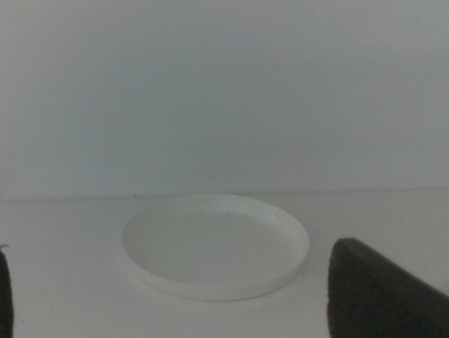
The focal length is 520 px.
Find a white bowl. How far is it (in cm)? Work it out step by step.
Pixel: (215, 247)
Edge pixels: (123, 248), (307, 248)
Size in the image = 307 - 123 = 184 px
True size ≈ 18.0 cm
Depth = focal length · true size / size in the image = 520 · 18.0 / 184 = 50.9 cm
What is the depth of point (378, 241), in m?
0.539
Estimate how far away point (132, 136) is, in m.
0.635
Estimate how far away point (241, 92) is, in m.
0.615
